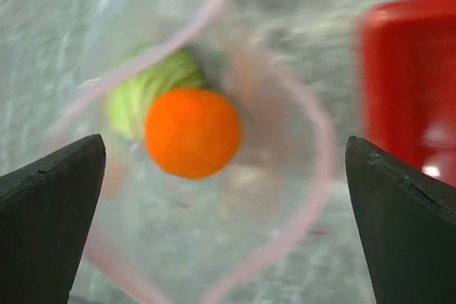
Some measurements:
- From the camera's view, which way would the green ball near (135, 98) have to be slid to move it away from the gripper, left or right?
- Left
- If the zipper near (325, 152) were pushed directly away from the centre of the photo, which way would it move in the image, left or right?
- Right
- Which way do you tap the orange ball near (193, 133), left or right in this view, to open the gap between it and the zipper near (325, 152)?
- Left
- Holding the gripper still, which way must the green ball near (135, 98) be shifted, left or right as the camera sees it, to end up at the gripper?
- Right
